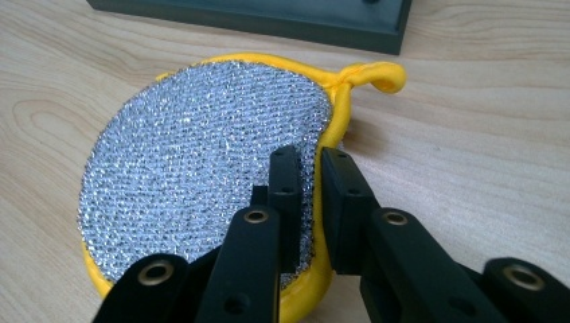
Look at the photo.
**Range to pixel (x=364, y=108)? Give it in m.**
roughly 0.141 m

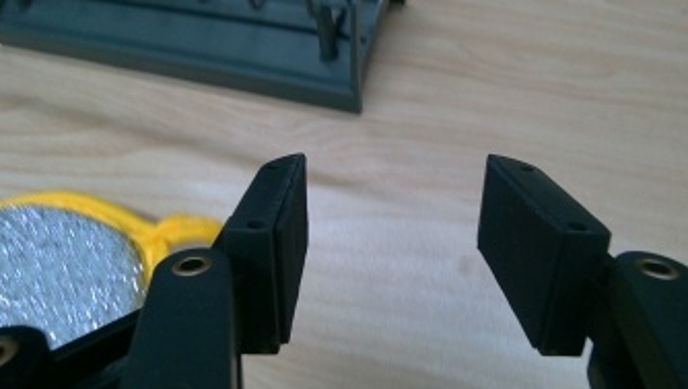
**Range to pixel (x=134, y=173)? Give it in m.**
roughly 0.207 m

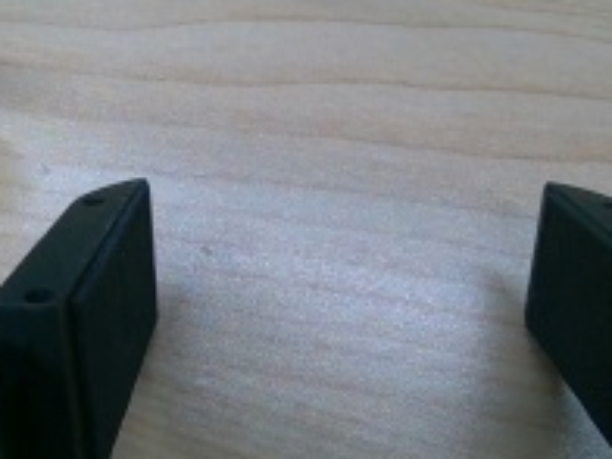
**Range to pixel (x=572, y=60)? Give it in m.**
roughly 0.134 m

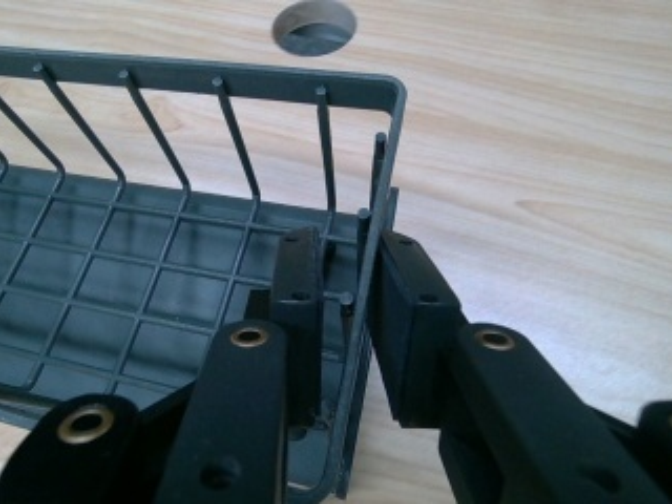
**Range to pixel (x=114, y=64)? Give it in m.**
roughly 0.120 m

